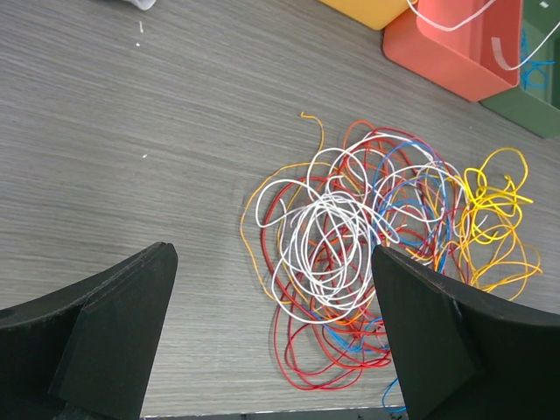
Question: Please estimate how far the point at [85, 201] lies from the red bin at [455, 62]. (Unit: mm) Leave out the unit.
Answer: 430

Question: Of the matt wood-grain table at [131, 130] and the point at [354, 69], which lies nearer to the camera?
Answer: matt wood-grain table at [131, 130]

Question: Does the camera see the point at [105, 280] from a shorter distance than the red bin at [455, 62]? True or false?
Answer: True.

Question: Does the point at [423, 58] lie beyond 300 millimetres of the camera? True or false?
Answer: True.

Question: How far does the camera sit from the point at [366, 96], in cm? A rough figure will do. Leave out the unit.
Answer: 41

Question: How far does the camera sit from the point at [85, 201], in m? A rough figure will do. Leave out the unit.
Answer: 0.28

